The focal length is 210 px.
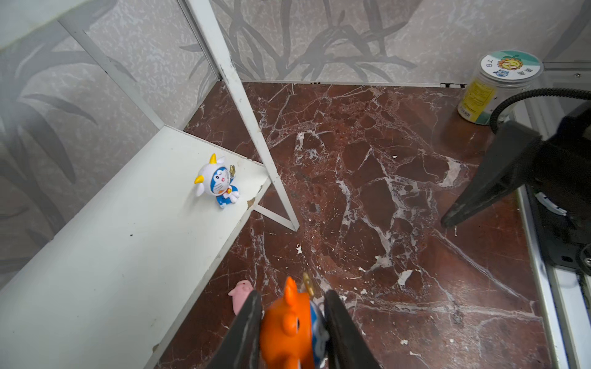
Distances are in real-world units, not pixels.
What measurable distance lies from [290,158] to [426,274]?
30.1 centimetres

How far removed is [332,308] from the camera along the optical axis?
0.079m

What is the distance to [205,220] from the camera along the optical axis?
212mm

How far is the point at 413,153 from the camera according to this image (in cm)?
39.4

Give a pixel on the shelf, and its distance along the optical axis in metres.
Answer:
(111,255), 0.212 metres

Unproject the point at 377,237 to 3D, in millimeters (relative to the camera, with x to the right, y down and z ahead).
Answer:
(132, 81, 331)

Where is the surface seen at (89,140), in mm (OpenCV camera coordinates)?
(-410, -79, 413)

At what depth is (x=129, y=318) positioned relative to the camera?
0.178 metres

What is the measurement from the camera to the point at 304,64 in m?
0.601

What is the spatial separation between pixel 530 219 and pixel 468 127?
180mm

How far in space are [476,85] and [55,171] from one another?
30.14 inches

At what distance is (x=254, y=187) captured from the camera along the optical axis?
0.221m

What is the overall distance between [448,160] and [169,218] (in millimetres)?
444

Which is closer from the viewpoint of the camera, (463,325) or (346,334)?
(346,334)

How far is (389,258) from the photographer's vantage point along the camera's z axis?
12.32 inches

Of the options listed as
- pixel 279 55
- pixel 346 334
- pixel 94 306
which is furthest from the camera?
pixel 279 55

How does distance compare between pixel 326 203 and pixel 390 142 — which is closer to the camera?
pixel 326 203

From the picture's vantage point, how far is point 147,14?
1.564ft
